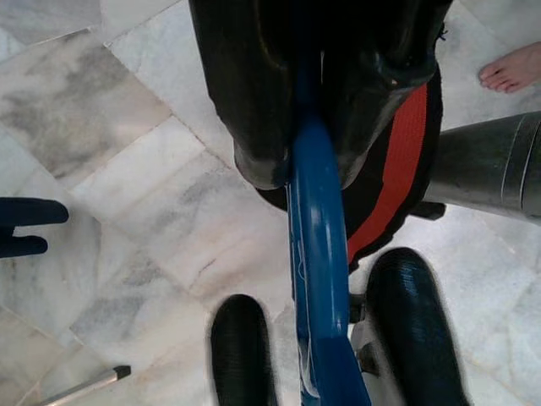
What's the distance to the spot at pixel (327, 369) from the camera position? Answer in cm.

6.9 centimetres

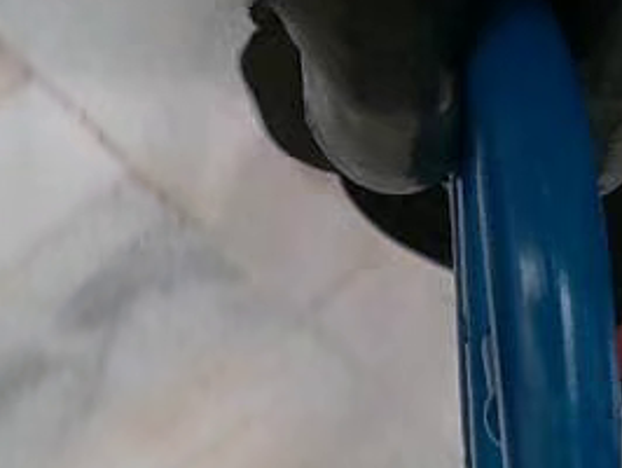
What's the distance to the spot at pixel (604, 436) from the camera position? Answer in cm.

6.6 centimetres

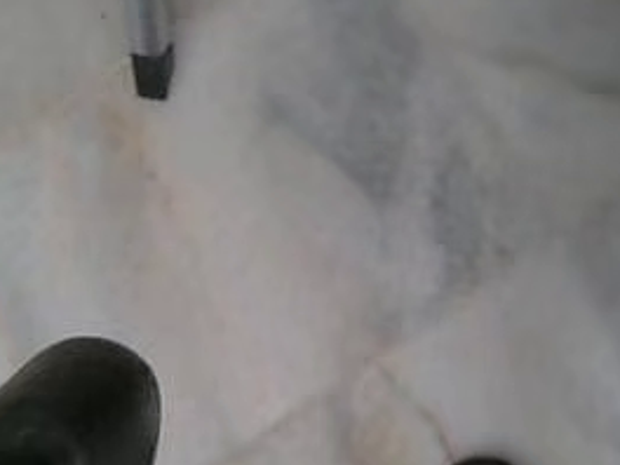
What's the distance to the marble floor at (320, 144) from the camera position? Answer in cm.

65.4 centimetres

